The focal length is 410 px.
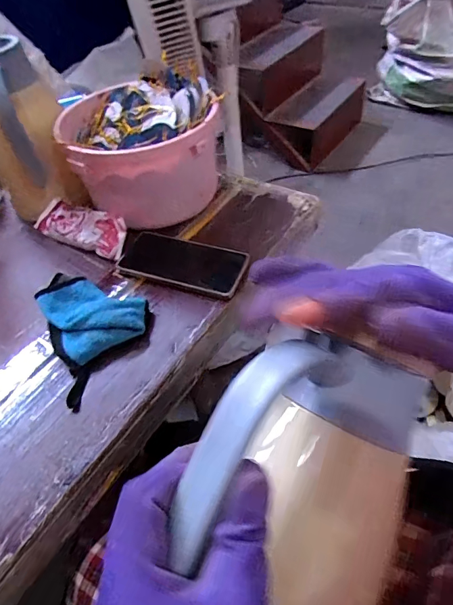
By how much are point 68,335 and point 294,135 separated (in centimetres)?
176.7

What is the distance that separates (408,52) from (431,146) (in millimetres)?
655

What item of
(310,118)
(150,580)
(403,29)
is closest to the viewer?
(150,580)

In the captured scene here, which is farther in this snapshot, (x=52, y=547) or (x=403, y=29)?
(x=403, y=29)

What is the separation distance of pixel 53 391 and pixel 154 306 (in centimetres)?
15.0

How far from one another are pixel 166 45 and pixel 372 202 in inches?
55.22

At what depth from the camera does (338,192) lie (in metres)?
1.913

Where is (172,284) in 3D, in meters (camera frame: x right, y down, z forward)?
(-0.069, -0.023, 0.512)

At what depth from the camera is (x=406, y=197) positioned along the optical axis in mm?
1839

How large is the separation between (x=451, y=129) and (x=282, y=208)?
1.968m

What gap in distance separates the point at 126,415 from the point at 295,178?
5.740 ft

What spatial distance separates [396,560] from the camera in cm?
28.9

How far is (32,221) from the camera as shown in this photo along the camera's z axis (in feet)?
2.103

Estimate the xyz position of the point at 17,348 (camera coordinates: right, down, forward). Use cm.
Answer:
(-24.6, 5.4, 47.8)

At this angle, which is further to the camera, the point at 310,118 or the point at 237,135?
the point at 310,118

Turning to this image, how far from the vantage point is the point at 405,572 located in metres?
0.280

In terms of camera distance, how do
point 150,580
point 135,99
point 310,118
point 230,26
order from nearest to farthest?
1. point 150,580
2. point 135,99
3. point 230,26
4. point 310,118

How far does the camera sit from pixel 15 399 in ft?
1.411

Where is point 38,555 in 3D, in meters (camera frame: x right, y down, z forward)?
(-0.163, 0.220, 0.352)

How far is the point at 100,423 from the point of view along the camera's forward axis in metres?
0.403

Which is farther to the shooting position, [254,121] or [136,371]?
[254,121]

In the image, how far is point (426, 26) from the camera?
204.7cm

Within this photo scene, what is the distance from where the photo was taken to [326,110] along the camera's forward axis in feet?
6.194
